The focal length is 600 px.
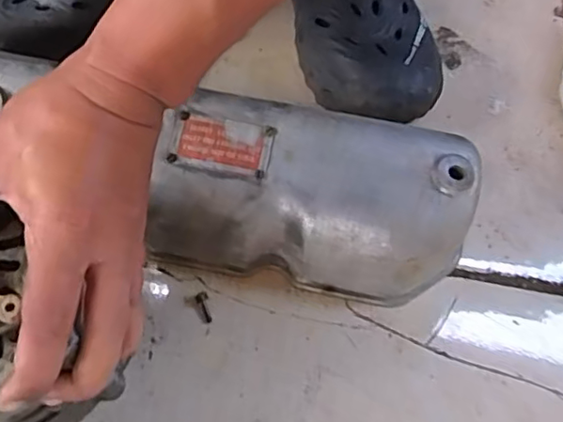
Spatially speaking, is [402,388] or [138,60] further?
[402,388]

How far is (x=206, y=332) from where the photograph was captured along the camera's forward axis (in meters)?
0.432

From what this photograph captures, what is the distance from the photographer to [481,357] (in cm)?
43.5

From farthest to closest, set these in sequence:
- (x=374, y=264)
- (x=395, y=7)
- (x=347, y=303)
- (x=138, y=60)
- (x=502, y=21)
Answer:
(x=502, y=21) → (x=395, y=7) → (x=347, y=303) → (x=374, y=264) → (x=138, y=60)

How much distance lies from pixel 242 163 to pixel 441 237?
0.138m

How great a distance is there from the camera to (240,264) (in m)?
0.443

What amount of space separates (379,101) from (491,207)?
4.82 inches

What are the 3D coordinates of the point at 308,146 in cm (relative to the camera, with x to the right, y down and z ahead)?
(1.8, -4.6, 40.5)

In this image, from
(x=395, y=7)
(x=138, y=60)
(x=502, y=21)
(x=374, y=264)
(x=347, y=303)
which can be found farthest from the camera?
(x=502, y=21)

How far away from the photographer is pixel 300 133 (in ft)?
1.340

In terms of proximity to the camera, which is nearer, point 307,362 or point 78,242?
point 78,242

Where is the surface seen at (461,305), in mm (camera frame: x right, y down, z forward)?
(130, 65, 447)

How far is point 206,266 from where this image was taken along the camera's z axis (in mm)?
450

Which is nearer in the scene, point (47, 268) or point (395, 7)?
point (47, 268)

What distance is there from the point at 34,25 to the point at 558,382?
0.477 meters

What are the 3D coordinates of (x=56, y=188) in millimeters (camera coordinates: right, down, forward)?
(-95, -11, 256)

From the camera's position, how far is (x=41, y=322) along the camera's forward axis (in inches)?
9.97

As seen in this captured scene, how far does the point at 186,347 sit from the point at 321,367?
9.3cm

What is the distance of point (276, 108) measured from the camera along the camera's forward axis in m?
0.416

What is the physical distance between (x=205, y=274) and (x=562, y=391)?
25.6cm

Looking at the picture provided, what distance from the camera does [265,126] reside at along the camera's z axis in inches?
16.14

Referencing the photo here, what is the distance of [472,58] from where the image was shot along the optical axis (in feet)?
1.803

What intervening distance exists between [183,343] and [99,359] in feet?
0.506
